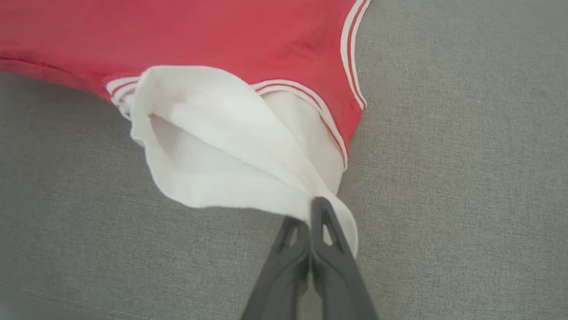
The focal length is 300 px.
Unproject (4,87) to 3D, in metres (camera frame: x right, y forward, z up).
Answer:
(-0.254, 0.302, 0.065)

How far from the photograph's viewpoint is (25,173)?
0.267 meters

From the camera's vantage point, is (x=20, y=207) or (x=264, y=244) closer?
(x=264, y=244)

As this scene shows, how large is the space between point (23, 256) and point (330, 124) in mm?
261

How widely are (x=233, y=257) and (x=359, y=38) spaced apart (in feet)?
0.764

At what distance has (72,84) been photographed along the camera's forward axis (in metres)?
0.284

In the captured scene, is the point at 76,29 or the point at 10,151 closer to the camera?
the point at 10,151

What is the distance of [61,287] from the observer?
0.757 ft

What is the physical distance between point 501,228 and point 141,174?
0.291 meters

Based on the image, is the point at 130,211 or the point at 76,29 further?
the point at 76,29

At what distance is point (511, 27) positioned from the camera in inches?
11.97

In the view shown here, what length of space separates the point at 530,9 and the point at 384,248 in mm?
329

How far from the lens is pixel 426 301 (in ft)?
0.643

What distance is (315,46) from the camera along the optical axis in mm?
294

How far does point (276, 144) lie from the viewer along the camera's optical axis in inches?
5.22

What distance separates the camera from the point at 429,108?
0.847ft

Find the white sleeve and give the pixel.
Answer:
[215, 157]

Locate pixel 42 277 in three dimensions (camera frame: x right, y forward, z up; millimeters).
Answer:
(-185, 235, -90)
